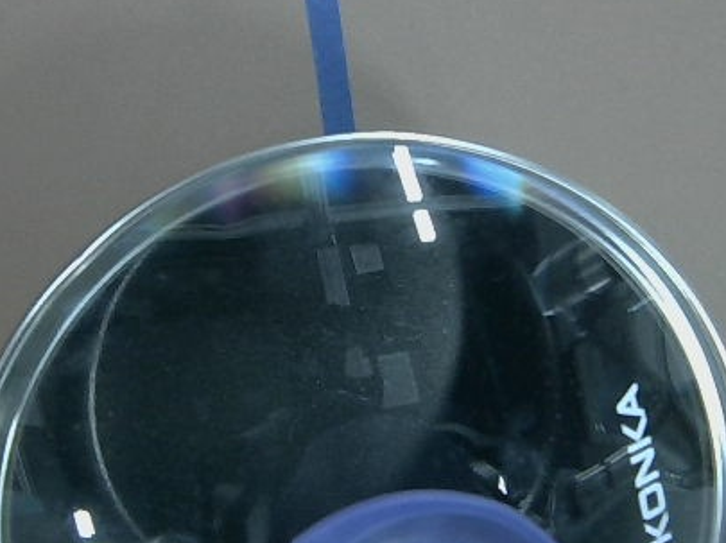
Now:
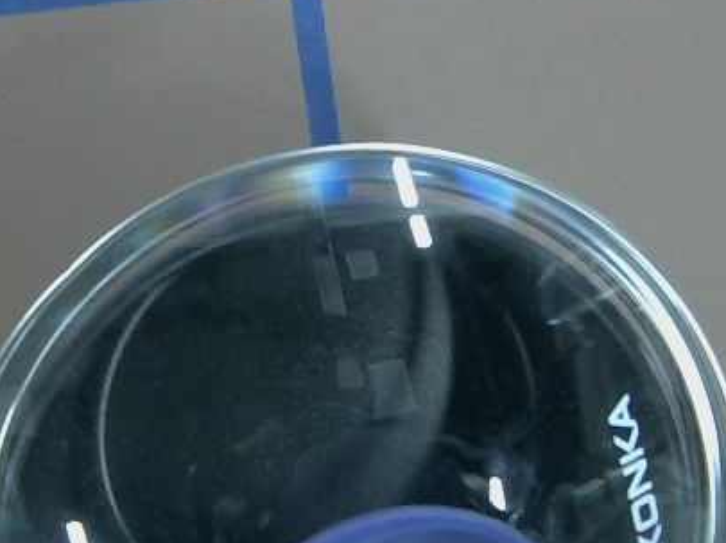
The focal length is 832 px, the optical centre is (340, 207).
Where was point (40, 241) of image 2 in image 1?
[29, 195]
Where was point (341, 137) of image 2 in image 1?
[352, 83]
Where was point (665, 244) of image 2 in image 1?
[701, 203]
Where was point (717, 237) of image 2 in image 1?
out of view
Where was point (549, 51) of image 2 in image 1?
out of view
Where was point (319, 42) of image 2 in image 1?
out of view
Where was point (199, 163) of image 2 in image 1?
[198, 113]
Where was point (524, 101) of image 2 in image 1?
[548, 46]
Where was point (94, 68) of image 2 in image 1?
[85, 10]
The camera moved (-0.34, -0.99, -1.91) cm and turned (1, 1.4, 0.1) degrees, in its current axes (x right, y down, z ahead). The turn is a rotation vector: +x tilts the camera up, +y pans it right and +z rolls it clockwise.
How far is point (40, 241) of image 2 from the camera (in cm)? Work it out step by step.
In image 1: (29, 195)
Lens distortion: small
Without the rotation = (29, 195) rotated by (-1, -1.4, -0.1) degrees = (6, 210)
Shift in x = 6 - 40 = -34 px
Pixels from centre = 6 - 340 = -334 px
Depth = (focal length · move right - pixels from centre · move ahead) / shift = (832 · (-0.34) - (-334) · (-1.91)) / (-34) = (-282.88 - 637.94) / (-34) = -920.82 / (-34) = 27.1 cm
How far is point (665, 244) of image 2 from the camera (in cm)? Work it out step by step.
In image 1: (701, 203)
Lens distortion: small
Without the rotation = (701, 203) rotated by (-1, -1.4, -0.1) degrees = (677, 217)
Shift in y = 217 - 244 = -27 px
Pixels from centre = 217 - 207 = 10 px
Depth = (focal length · move down - pixels from centre · move ahead) / shift = (832 · (-0.99) - 10 · (-1.91)) / (-27) = (-823.68 - (-19.1)) / (-27) = -804.58 / (-27) = 29.8 cm
